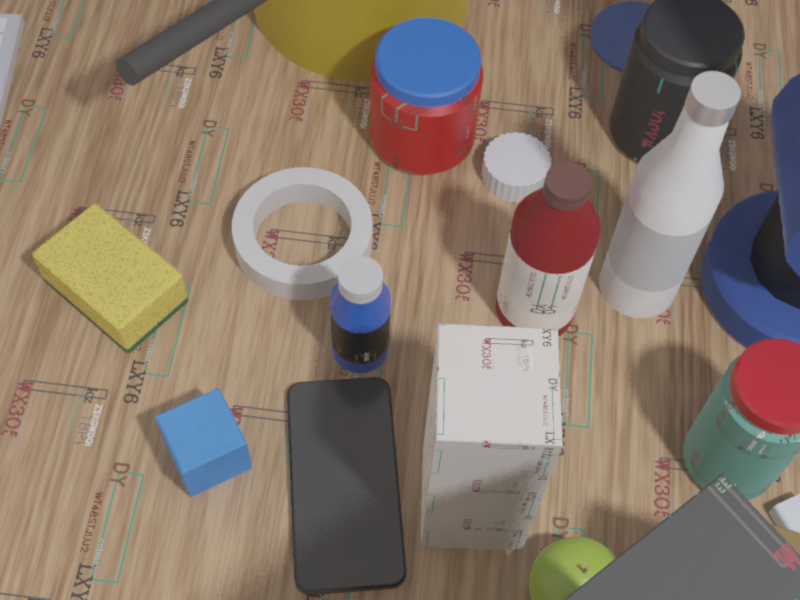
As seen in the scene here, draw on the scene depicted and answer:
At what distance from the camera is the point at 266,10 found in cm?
98.1

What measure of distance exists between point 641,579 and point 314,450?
0.378m

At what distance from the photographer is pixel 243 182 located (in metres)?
0.943

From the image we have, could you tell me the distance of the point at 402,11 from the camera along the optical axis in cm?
93.4

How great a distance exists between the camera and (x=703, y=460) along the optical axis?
79.3 centimetres

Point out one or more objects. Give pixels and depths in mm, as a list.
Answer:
- phone (344, 487): 806 mm
- sponge (111, 277): 848 mm

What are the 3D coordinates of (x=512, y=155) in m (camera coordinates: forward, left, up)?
(0.937, -0.091, 0.117)

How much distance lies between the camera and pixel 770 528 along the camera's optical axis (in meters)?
0.489

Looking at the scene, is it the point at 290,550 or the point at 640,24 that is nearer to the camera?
the point at 290,550

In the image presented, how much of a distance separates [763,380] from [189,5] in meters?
0.608

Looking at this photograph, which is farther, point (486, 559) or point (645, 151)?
point (645, 151)

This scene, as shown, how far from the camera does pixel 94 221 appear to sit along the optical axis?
2.860 feet

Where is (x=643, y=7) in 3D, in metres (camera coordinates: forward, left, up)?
(1.048, -0.220, 0.264)

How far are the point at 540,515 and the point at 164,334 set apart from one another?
1.010 ft

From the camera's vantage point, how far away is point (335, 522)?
0.793 metres

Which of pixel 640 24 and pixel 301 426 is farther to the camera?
pixel 640 24

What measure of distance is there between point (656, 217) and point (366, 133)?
0.290 metres

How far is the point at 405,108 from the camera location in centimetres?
88.1
